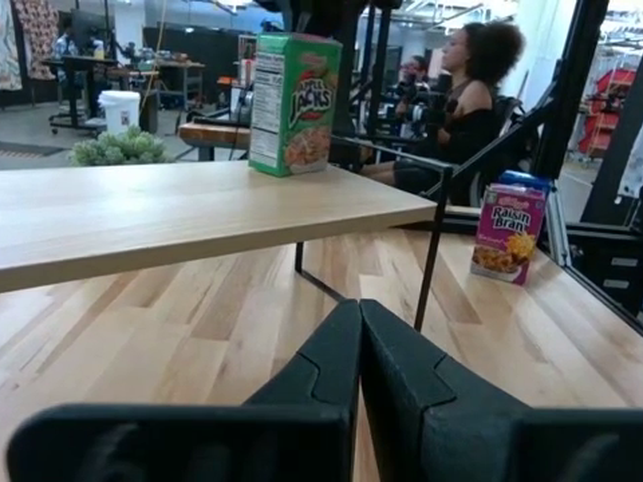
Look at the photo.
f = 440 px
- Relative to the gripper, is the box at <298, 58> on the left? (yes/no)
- yes
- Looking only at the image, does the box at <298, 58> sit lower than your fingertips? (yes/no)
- no
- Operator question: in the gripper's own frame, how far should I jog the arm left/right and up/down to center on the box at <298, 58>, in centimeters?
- left: 3.2 centimeters / up: 7.9 centimeters
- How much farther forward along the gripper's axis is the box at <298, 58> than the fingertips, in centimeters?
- 30.4 centimeters
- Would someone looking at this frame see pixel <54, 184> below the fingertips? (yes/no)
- no
